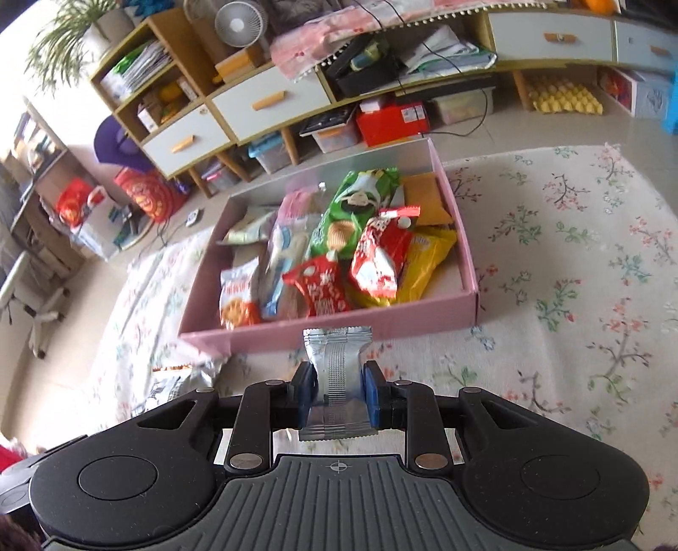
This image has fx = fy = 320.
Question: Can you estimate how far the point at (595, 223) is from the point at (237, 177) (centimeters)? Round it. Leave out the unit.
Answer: 128

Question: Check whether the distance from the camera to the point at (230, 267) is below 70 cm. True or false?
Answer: true

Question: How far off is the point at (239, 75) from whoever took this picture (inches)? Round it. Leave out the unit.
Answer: 31

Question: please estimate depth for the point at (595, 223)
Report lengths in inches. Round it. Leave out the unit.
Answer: 8

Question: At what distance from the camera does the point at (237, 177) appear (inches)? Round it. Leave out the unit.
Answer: 48

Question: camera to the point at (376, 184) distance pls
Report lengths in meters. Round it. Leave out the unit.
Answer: 0.28

